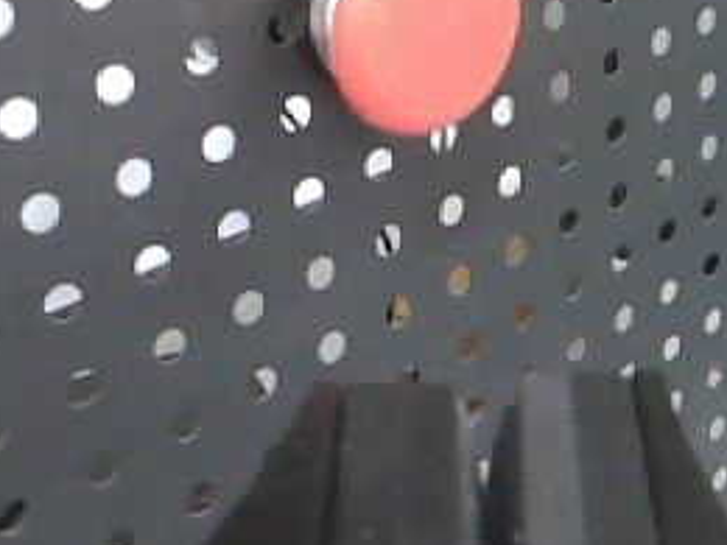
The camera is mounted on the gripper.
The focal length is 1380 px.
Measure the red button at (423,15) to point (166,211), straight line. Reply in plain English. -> As the crow flies, the red button at (423,15) to point (166,211) is 5.4 cm.
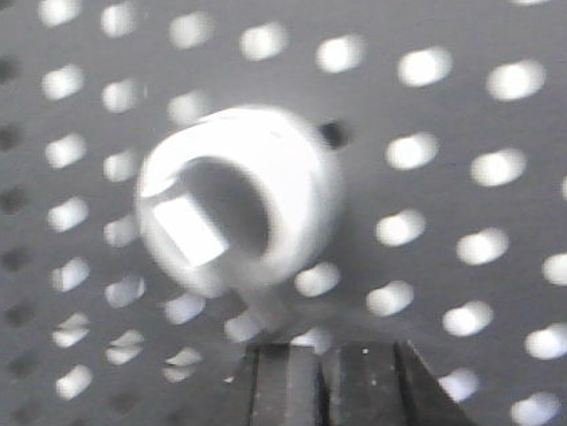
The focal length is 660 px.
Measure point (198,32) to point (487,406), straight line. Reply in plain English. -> As the crow flies, point (198,32) to point (487,406) is 10.7 cm.
